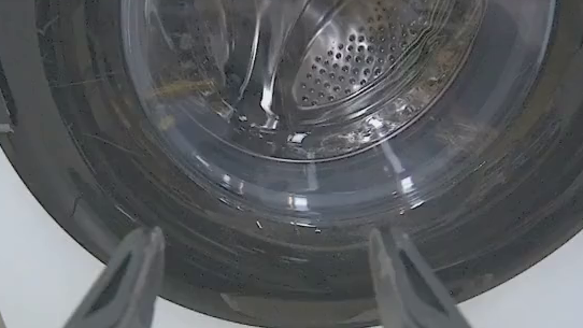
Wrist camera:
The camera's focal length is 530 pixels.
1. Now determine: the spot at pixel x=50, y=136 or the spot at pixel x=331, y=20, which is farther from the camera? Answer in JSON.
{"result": "spot at pixel x=331, y=20"}
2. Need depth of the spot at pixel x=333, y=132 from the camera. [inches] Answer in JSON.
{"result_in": 18.5}
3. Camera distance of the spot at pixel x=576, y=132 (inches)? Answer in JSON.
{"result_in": 15.7}
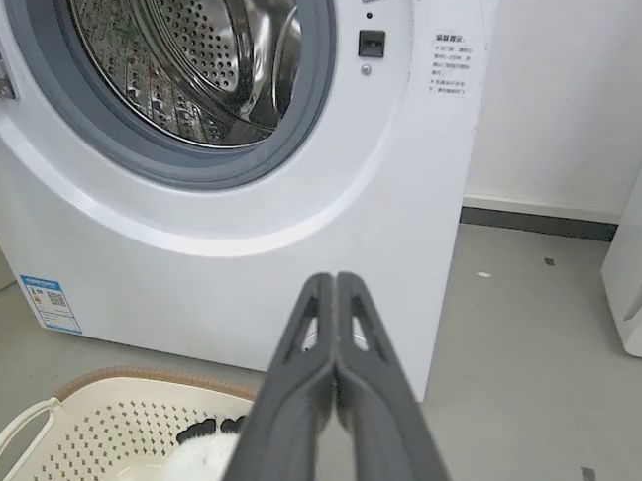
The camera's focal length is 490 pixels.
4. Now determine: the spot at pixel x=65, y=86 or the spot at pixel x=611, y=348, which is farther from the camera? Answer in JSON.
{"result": "spot at pixel x=611, y=348"}
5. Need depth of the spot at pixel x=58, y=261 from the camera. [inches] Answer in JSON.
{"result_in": 26.2}
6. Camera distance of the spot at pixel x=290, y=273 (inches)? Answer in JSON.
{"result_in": 22.4}
